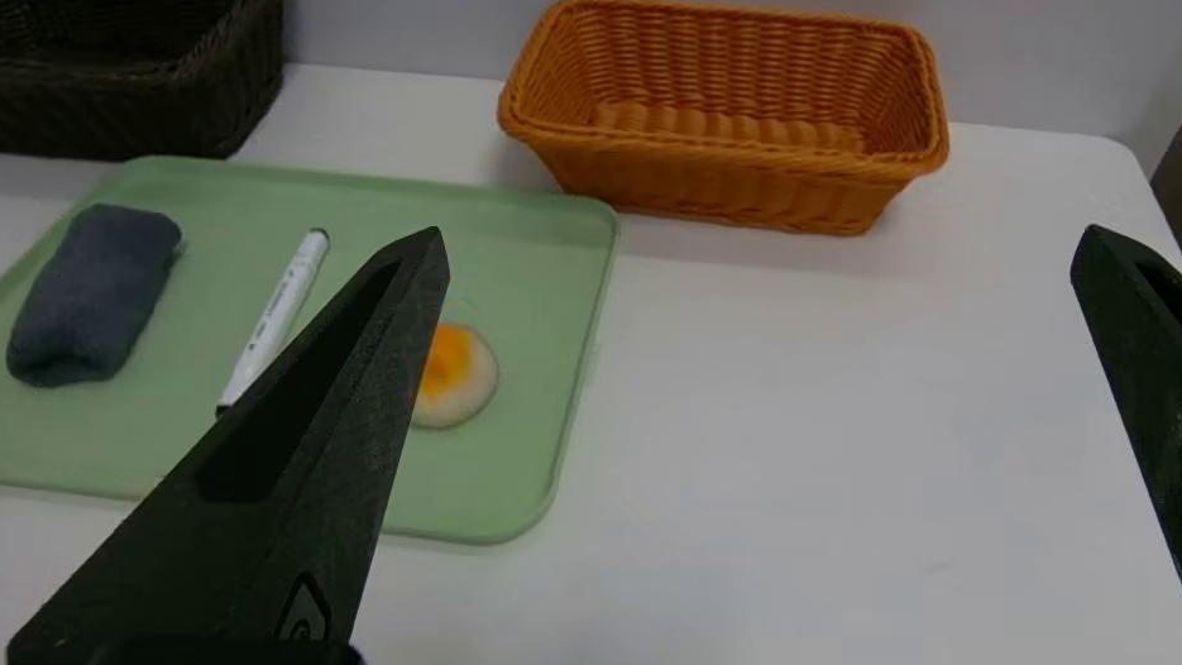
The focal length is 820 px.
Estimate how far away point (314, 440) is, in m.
0.078
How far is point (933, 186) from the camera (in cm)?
62.2
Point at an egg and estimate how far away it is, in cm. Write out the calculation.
Position in the image: (458, 386)
Opposite edges: (446, 428), (473, 330)
Apparent size = √((473 - 446)² + (428 - 330)²) = 102 px
Actual size ≈ 5.5 cm
Distance = focal length · actual size / apparent size = 820 · 5.5 / 102 = 44.2 cm
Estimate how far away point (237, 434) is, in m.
0.079
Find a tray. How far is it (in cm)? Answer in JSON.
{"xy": [87, 439], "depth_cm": 43.5}
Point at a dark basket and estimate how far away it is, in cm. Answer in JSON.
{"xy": [76, 41], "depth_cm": 70.1}
